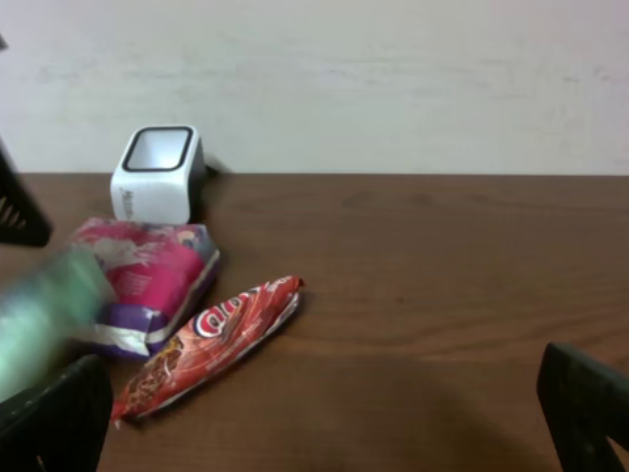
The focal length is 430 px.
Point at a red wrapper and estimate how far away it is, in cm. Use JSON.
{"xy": [228, 328], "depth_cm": 30.2}
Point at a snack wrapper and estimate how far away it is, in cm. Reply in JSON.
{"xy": [157, 257], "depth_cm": 33.1}
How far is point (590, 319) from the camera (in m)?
0.343
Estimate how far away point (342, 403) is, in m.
0.283
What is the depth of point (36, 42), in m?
0.549
